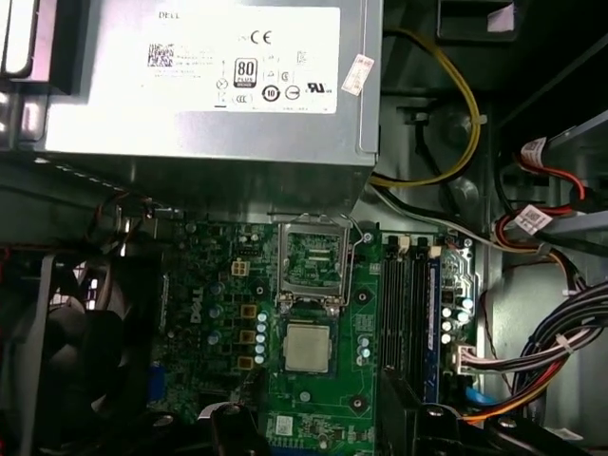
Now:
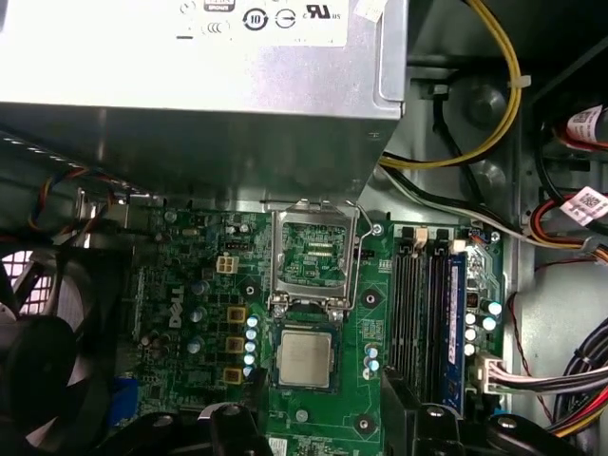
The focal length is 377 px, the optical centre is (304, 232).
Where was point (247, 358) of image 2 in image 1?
[258, 348]
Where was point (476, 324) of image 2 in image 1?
[452, 317]
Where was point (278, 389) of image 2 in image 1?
[285, 373]
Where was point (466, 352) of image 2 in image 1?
[443, 341]
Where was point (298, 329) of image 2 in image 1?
[301, 323]
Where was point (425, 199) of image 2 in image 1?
[408, 211]
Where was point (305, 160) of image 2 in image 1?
[306, 186]
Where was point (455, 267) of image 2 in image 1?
[433, 269]
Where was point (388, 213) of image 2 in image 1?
[377, 223]
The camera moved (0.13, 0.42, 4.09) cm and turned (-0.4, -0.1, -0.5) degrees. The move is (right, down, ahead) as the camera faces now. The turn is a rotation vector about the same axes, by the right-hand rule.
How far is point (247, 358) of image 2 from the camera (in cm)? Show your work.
In image 1: (258, 348)
Lens distortion: small
With the camera's turn undone = (258, 348) rotated by (0.4, 0.1, 0.5) degrees = (258, 345)
Parallax in y = 345 − 358 = -13 px
Pixels from centre = 345 − 232 = 113 px
Depth = (focal length × move down − pixels from centre × move ahead) / parallax = (377 × 0.42 − 113 × 4.09) / (-13) = (158.34 − 462.17) / (-13) = -303.83 / (-13) = 23.4 cm
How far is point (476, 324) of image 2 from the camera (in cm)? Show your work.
In image 1: (452, 317)
Lens distortion: small
With the camera's turn undone = (452, 317) rotated by (0.4, 0.1, 0.5) degrees = (452, 316)
Parallax in x = 452 − 476 = -24 px
Pixels from centre = 452 − 304 = 148 px
Depth = (focal length × move right − pixels from centre × move ahead) / parallax = (377 × 0.13 − 148 × 4.09) / (-24) = (49.01 − 605.32) / (-24) = -556.31 / (-24) = 23.2 cm
